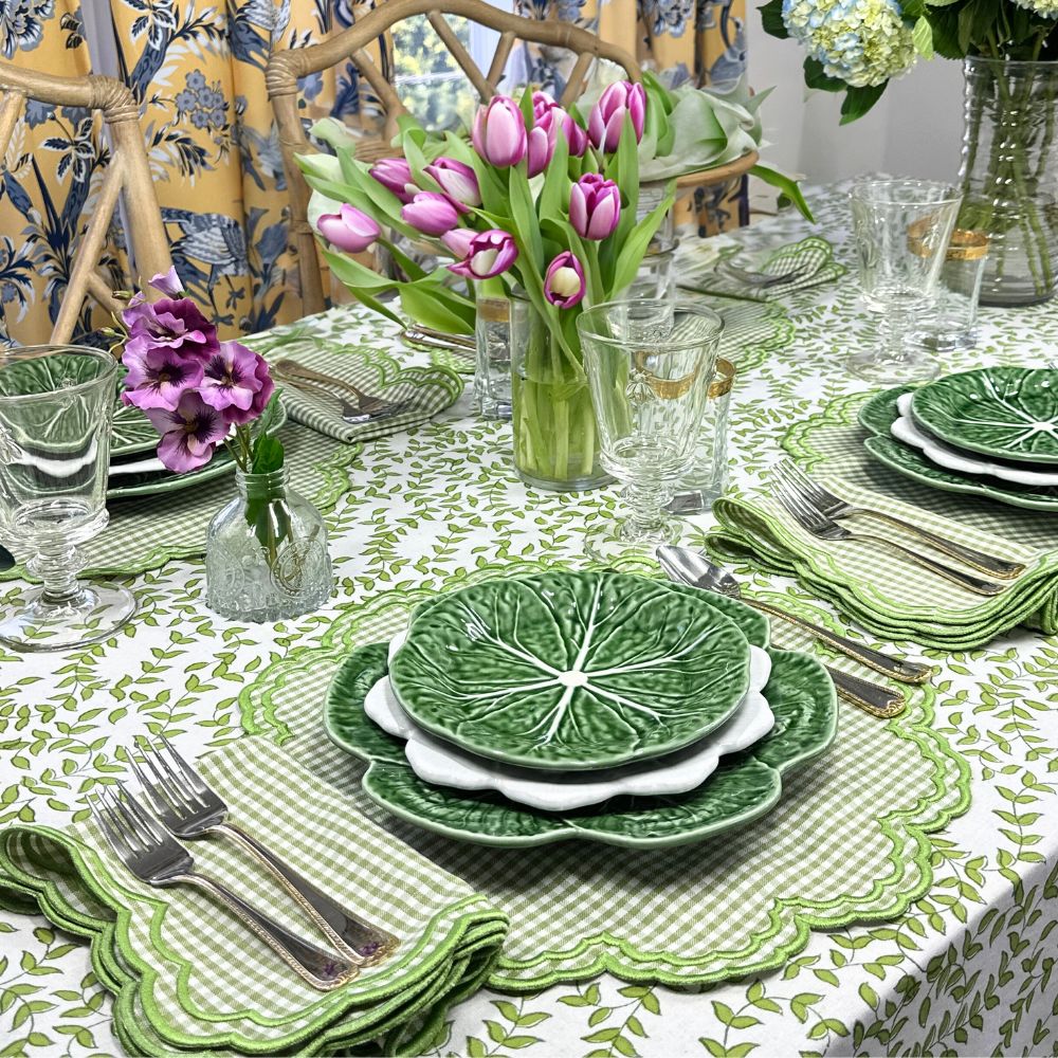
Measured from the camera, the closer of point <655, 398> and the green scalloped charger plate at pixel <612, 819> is the green scalloped charger plate at pixel <612, 819>.
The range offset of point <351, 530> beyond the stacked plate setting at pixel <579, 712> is 11.5 in.
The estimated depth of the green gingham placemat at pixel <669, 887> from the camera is 39.0 in.
